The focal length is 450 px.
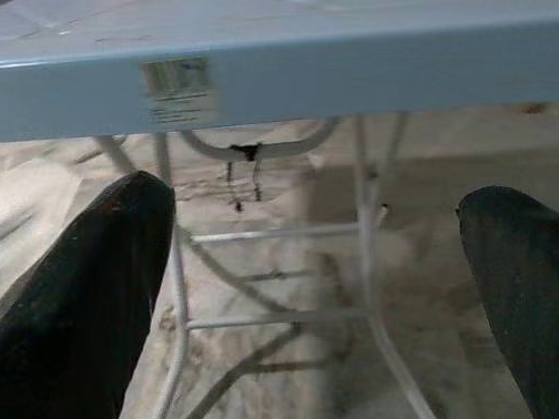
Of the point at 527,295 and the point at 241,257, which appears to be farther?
the point at 241,257

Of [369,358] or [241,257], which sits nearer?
[369,358]

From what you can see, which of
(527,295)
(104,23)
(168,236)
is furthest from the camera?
(104,23)

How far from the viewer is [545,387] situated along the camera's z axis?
75mm

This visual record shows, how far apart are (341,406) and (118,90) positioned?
2.495 feet

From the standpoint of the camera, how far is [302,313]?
937 mm

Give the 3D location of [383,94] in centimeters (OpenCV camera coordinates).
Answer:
(4.9, -5.4, 21.1)

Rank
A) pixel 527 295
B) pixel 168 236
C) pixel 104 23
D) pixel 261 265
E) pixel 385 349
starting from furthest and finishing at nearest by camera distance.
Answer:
pixel 261 265, pixel 385 349, pixel 104 23, pixel 168 236, pixel 527 295

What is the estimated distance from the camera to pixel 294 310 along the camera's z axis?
3.165 feet

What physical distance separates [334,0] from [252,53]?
6.9cm

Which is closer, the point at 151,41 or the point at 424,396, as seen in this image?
the point at 151,41

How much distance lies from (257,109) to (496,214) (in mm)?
146

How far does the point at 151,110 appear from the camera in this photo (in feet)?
0.701

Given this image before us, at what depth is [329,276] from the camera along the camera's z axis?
1.028 m

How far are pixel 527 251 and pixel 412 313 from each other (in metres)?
0.922

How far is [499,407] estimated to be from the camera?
2.643 ft

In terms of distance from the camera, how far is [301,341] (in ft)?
2.994

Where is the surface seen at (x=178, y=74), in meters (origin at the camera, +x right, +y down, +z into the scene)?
(-0.047, -0.062, 0.205)

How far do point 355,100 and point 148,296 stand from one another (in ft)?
0.516

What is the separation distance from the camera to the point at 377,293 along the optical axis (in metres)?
0.797

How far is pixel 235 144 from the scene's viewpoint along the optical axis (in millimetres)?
739

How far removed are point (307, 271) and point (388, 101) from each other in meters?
0.856

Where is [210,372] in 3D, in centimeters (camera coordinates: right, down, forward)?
(-13.5, 31.8, 88.6)
